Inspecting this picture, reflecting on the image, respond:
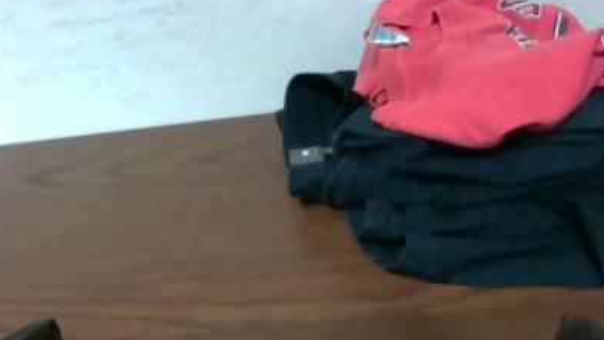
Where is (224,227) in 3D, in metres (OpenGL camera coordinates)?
(-0.066, -0.050, -0.423)

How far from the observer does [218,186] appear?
48.4 centimetres

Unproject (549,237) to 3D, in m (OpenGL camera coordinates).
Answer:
(0.172, -0.047, -0.342)

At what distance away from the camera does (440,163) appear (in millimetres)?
347

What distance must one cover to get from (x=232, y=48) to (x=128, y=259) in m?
0.289

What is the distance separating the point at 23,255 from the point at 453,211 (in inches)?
14.17

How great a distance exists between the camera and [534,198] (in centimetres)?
35.0

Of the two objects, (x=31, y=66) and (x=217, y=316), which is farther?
(x=31, y=66)

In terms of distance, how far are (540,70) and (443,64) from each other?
0.065m

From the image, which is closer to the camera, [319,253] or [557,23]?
[319,253]

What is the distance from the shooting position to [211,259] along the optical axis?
15.28 inches

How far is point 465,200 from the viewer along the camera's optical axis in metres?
0.349

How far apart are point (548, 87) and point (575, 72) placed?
0.070 ft

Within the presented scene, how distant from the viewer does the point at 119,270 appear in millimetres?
392

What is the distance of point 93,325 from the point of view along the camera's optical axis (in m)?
0.343

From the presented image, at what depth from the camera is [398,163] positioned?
1.163 ft

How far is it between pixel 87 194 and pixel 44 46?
20.9 cm

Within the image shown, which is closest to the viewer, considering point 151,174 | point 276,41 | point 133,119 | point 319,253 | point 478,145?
point 478,145

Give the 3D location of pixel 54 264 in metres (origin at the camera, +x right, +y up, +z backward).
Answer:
(-0.206, -0.079, -0.409)

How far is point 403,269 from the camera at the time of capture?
1.095 ft

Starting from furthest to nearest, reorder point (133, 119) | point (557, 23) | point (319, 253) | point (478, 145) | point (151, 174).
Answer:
point (133, 119) → point (151, 174) → point (557, 23) → point (319, 253) → point (478, 145)

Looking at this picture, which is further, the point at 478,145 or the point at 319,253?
the point at 319,253

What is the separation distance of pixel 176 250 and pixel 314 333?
0.489ft
